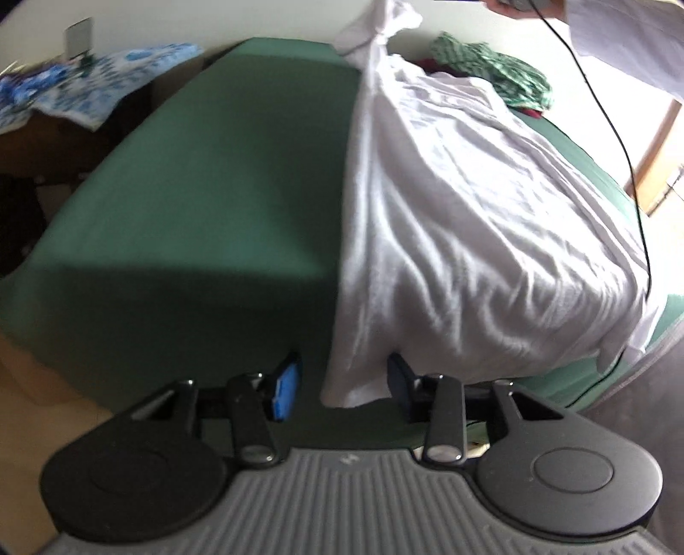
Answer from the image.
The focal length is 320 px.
Prompt: What's the camera-distance offset of the green-and-white striped garment near (x=491, y=64) beyond the white garment near (x=470, y=213)? In meters, please. Just the number.
Response: 0.405

Prompt: the depth at the green-covered bed near (x=213, y=192)? In meters, please. Just the number.
Response: 0.136

Prompt: Report the point-to-point distance between the green-and-white striped garment near (x=491, y=64) and pixel (x=151, y=471). In meters, please. Just the number.
Response: 0.830

